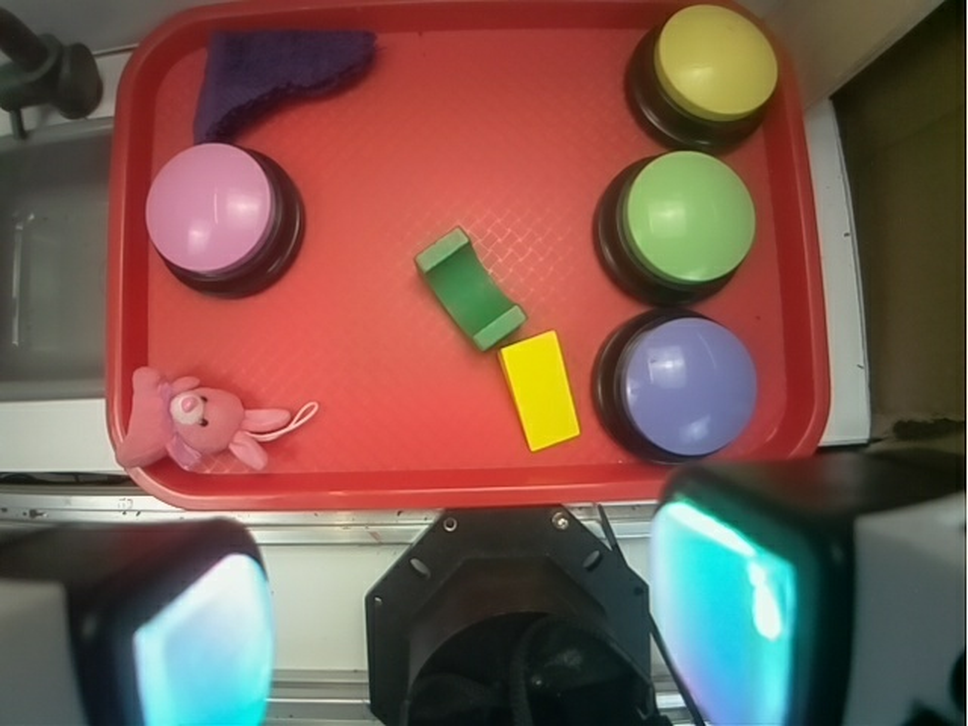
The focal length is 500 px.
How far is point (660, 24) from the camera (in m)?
0.271
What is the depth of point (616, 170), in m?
0.293
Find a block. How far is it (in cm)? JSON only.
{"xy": [471, 286], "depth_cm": 27.0}
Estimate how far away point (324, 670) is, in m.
0.282
